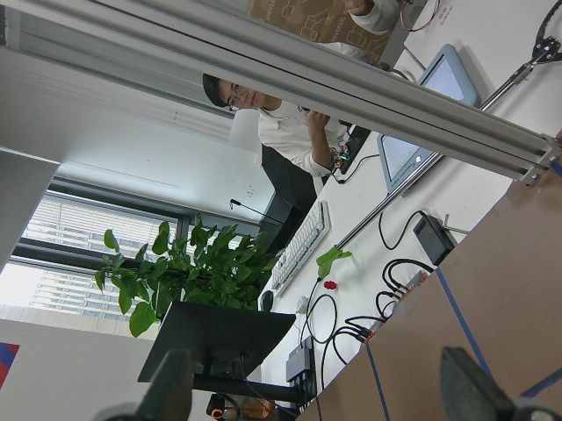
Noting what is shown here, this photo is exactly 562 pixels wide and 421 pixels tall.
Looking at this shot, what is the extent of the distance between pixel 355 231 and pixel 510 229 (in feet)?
1.431

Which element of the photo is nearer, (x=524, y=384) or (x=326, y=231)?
(x=524, y=384)

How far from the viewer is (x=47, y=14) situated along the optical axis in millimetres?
366

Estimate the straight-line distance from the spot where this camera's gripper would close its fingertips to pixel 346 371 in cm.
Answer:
78.0

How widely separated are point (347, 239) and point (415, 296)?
0.301 meters

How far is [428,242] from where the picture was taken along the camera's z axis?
2.614ft

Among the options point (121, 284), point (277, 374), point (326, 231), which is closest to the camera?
point (326, 231)

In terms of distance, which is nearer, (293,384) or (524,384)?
(524,384)

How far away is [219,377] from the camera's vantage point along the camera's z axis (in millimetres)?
1128

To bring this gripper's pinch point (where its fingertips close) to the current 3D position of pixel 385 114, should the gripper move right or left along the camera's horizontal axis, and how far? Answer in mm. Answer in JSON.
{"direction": "right", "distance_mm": 104}

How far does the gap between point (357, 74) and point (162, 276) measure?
273.3cm

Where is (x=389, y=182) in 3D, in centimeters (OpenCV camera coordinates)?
(25.5, -6.6, 97.6)

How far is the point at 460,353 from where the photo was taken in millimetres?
136

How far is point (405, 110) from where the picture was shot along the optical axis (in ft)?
1.508

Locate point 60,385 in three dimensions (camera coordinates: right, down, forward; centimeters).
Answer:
(-121.6, 95.7, 221.9)

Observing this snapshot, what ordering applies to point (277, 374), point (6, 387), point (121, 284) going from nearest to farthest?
point (277, 374) → point (6, 387) → point (121, 284)

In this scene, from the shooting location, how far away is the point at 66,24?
371 millimetres

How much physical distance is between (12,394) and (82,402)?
0.347m

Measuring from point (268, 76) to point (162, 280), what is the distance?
8.917ft

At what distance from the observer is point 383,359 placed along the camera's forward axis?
77.0cm

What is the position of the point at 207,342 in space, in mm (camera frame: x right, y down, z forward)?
(-197, 346, 1069)

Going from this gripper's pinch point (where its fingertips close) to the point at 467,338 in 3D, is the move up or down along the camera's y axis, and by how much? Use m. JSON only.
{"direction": "down", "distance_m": 0.130}

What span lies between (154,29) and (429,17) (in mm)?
883

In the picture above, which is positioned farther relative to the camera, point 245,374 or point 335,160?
point 335,160

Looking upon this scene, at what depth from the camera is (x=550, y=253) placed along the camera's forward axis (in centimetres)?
51.0

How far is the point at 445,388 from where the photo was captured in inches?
5.53

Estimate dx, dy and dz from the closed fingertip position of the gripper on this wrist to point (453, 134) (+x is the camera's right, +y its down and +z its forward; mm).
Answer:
(192, -148, 327)
